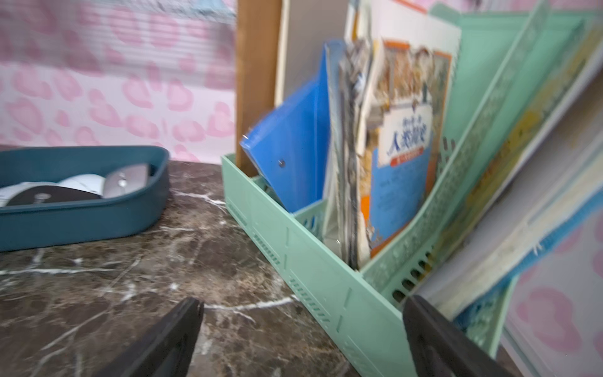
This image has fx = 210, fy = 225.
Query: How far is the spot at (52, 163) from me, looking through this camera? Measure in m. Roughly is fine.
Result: 0.34 metres
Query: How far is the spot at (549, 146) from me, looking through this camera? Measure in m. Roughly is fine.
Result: 0.12 metres
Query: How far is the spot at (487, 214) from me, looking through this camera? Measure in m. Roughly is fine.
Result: 0.14 metres
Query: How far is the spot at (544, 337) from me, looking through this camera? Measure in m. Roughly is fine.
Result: 0.26 metres
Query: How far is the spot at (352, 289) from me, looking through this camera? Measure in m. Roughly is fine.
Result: 0.16 metres
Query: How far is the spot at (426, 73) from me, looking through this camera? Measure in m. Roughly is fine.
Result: 0.20 metres
